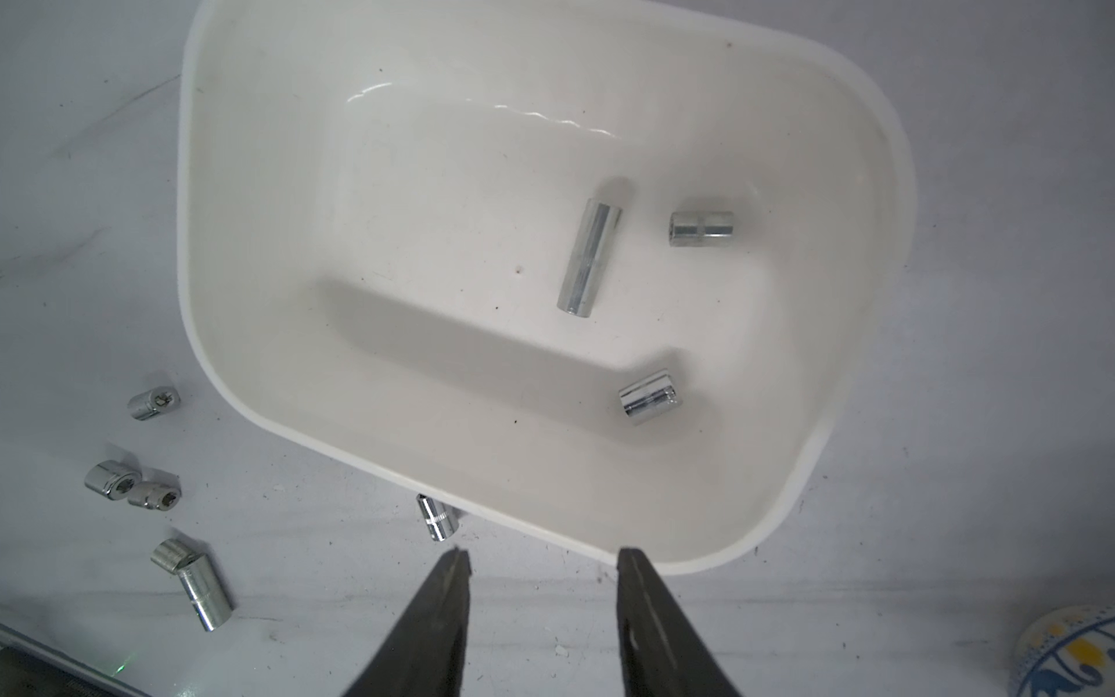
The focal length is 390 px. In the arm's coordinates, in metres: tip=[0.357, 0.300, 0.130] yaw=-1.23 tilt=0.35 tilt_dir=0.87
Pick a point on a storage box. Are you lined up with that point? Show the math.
Storage box: pixel (199, 253)
Spot straight below the gripper: (585, 416)
Offset right in the image ~ -0.156 m
Offset up in the image ~ 0.074 m
Image right, in the arm's axes = (cos(yaw), sin(yaw)) = (cos(-1.23), sin(-1.23)) = (0.334, -0.942)
Image up, in the arm's axes = (-sin(yaw), cos(yaw)) = (0.942, 0.334)
Move = offset right * image right + offset up * image up = -0.156 * (0.334, -0.942) + 0.074 * (0.942, 0.334) = (0.018, 0.172) m
Goal = tip + move = (0.357, 0.300) + (0.018, 0.172) = (0.375, 0.472) m
Distance to move = sqrt(0.018**2 + 0.172**2) = 0.173 m
Lined up (within 0.02 m)? 0.173 >= 0.02, so no
